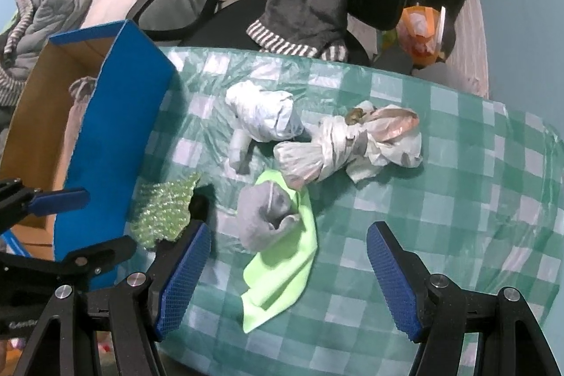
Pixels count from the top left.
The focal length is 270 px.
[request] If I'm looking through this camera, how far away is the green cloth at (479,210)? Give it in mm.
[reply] Approximately 230mm
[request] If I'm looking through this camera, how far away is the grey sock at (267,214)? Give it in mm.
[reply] Approximately 218mm
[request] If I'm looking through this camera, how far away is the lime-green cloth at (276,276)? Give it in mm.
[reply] Approximately 238mm
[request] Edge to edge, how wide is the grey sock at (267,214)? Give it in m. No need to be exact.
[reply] Approximately 0.05m
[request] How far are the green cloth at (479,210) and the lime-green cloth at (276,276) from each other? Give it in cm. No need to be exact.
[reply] Approximately 22cm
